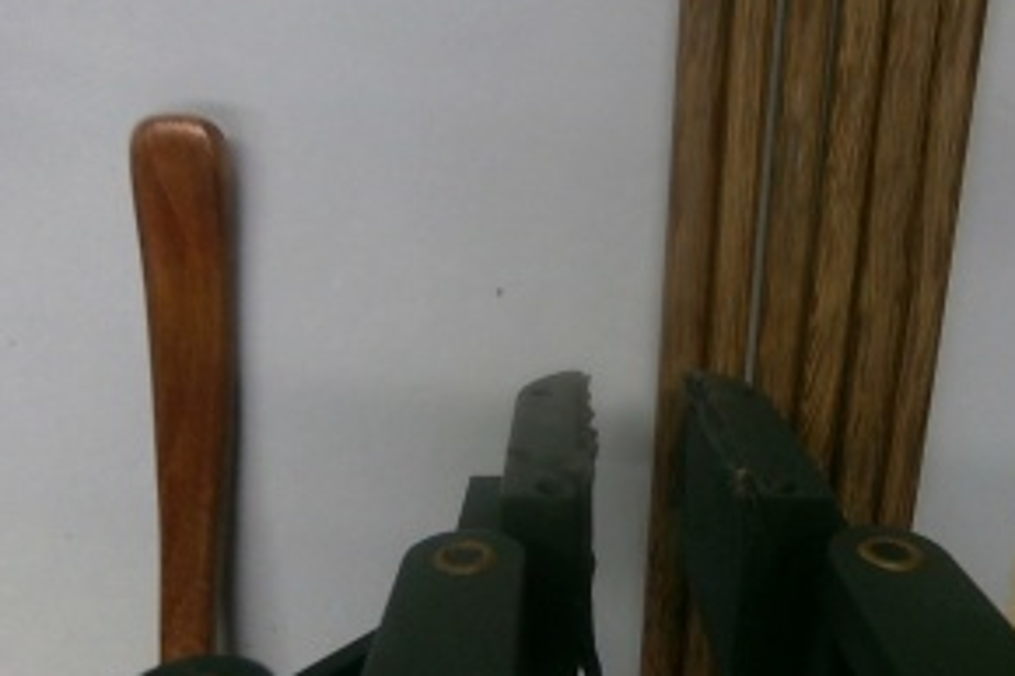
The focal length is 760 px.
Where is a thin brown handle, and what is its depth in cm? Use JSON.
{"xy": [176, 148], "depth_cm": 12.0}
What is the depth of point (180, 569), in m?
0.13
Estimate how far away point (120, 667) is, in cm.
13.5
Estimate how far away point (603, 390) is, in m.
0.12
